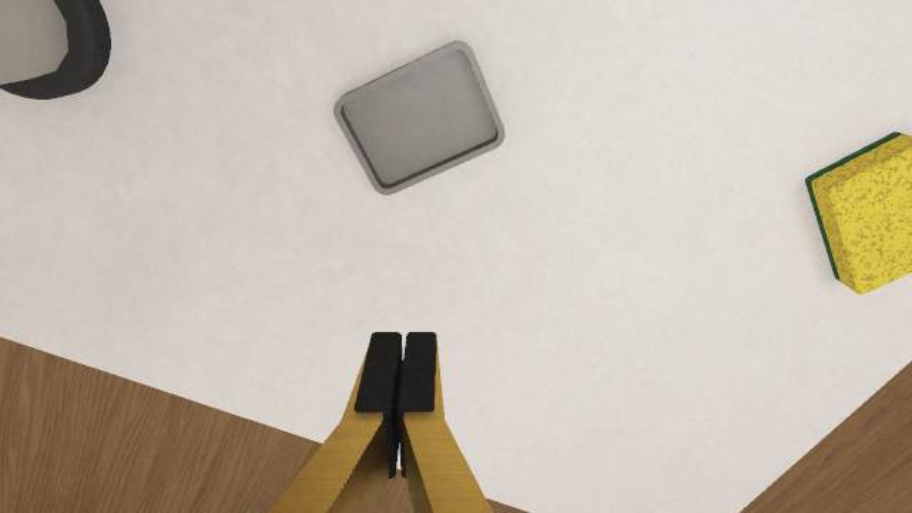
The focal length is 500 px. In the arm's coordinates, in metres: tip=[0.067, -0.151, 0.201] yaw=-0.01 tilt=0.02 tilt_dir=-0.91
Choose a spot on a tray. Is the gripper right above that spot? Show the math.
Tray: pixel (421, 118)
Where the gripper would land: (428, 124)
Error right in the image ~ -0.005 m
Error up in the image ~ 0.003 m
Image right, in the arm's axes = (cos(yaw), sin(yaw)) = (cos(-0.01), sin(-0.01)) = (1.000, -0.010)
Image up, in the arm's axes = (-sin(yaw), cos(yaw)) = (0.010, 1.000)
Move = error right * image right + error up * image up = -0.005 * (1.000, -0.010) + 0.003 * (0.010, 1.000) = (-0.005, 0.003) m
Target = tip + move = (0.067, -0.151) + (-0.005, 0.003) = (0.062, -0.148) m
Length of the move = sqrt((-0.005)**2 + 0.003**2) = 0.006 m
Lined up (within 0.02 m)? 0.006 < 0.02, so yes
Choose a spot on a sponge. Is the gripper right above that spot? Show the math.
Sponge: pixel (867, 213)
Where the gripper would land: (428, 124)
Error right in the image ~ 0.315 m
Error up in the image ~ -0.058 m
Image right, in the arm's axes = (cos(yaw), sin(yaw)) = (cos(-0.01), sin(-0.01)) = (1.000, -0.010)
Image up, in the arm's axes = (-sin(yaw), cos(yaw)) = (0.010, 1.000)
Move = error right * image right + error up * image up = 0.315 * (1.000, -0.010) + (-0.058) * (0.010, 1.000) = (0.314, -0.061) m
Target = tip + move = (0.067, -0.151) + (0.314, -0.061) = (0.381, -0.212) m
Length of the move = sqrt(0.314**2 + (-0.061)**2) = 0.320 m
Lined up (within 0.02 m)? 0.320 >= 0.02, so no
